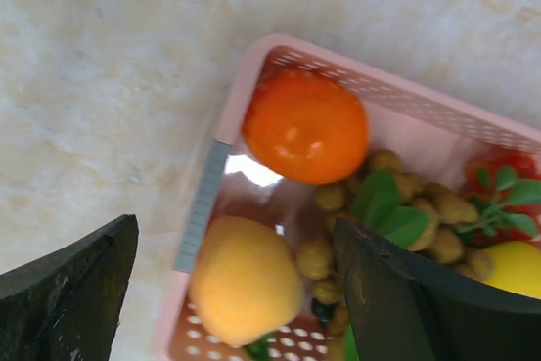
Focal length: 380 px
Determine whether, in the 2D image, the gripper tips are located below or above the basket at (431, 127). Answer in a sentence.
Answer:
The gripper tips appear below the basket at (431, 127) in the 2D image.
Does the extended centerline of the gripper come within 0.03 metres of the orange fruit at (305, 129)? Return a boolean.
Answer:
False
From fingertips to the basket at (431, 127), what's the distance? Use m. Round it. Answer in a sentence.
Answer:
From the end effector fingertips to the basket at (431, 127) it is 0.23 metres.
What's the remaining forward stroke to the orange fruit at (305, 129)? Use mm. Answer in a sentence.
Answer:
Along the gripper's pointing direction, the orange fruit at (305, 129) lies ahead of the fingertips by 76 millimetres.
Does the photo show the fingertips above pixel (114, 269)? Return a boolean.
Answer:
True.
